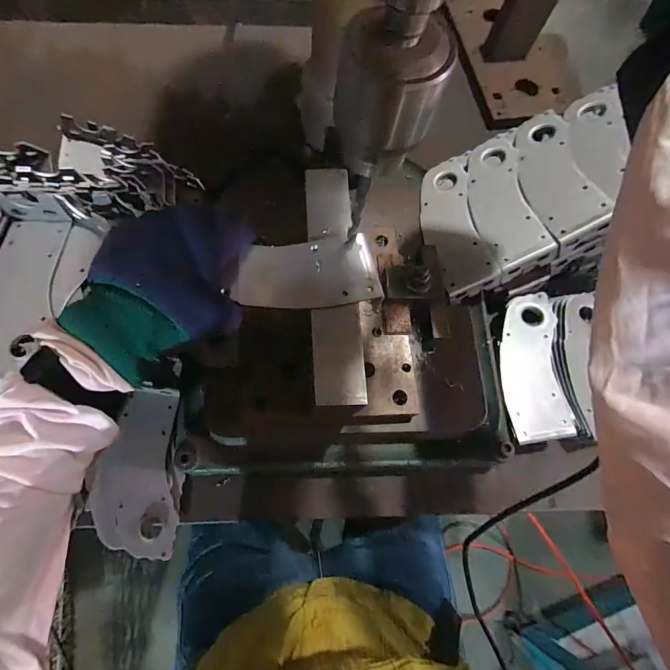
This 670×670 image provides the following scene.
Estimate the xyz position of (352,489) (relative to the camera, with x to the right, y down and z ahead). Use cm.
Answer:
(1.7, 17.8, 44.2)

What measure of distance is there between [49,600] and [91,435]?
0.14m

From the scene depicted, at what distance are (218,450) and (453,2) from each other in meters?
0.86

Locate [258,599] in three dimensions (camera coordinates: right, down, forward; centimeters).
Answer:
(-10.2, 34.3, 48.9)

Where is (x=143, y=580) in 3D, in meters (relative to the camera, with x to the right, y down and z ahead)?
(-0.527, 0.668, 1.003)

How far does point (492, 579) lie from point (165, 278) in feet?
3.93

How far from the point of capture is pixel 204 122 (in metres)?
0.58

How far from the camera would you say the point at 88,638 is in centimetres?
92.6

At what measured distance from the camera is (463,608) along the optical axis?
3.495 feet

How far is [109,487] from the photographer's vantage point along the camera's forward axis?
388mm

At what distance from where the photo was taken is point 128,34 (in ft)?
2.03

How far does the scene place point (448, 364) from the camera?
447mm

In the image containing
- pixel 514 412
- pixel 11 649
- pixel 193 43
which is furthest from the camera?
pixel 193 43

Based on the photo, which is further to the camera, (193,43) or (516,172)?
(193,43)

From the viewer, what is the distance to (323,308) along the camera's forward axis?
12.06 inches

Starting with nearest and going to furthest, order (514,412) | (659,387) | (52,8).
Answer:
1. (659,387)
2. (514,412)
3. (52,8)

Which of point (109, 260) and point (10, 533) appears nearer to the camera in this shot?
point (10, 533)

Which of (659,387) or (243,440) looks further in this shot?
(243,440)

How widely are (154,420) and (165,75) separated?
627 mm

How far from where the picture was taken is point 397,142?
205mm

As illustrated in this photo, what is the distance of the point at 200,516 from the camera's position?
413 mm

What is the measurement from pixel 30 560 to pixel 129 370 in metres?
0.13

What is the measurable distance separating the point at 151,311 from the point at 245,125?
456 mm
